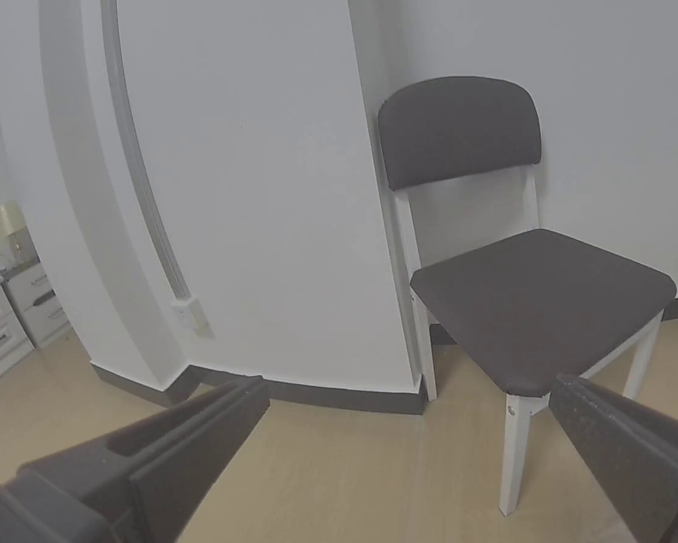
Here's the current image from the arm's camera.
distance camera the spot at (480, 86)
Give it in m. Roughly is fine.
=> Approximately 0.53 meters.
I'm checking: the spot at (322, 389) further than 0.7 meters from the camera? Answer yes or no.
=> Yes
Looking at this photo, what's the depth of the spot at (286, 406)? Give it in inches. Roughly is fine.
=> 38 inches from the camera.
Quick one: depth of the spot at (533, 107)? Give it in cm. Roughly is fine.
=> It's roughly 56 centimeters from the lens.
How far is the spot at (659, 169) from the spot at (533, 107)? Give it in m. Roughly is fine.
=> I'd say 0.44 meters.
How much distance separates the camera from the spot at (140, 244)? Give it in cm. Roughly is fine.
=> Its depth is about 89 centimeters.
